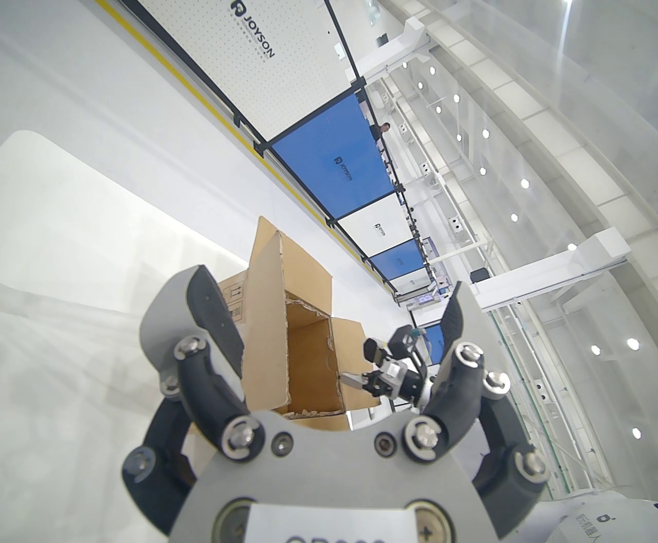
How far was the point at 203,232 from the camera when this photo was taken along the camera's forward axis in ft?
4.621

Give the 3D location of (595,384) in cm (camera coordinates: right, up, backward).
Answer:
(645.0, -279.2, -548.5)

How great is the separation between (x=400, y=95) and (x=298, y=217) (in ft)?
23.126

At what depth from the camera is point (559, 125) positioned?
4.843 meters

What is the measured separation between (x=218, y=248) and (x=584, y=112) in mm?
6903

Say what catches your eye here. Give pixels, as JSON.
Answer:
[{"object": "box", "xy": [288, 328]}]

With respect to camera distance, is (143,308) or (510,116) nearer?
(143,308)

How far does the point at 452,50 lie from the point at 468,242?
194.05 inches

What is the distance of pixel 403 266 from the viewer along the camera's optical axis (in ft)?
16.702

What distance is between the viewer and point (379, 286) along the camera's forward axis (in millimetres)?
5113

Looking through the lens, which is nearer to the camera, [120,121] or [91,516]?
[91,516]

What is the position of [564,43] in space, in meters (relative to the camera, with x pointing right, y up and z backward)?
(4.227, 4.203, -3.840)

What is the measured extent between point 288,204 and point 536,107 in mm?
6190

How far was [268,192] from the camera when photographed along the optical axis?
7.623 feet

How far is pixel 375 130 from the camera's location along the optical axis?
2.492 metres

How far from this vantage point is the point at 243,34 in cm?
163.8

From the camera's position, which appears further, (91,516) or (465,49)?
(465,49)

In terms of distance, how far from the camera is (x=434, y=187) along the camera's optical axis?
7.041 metres
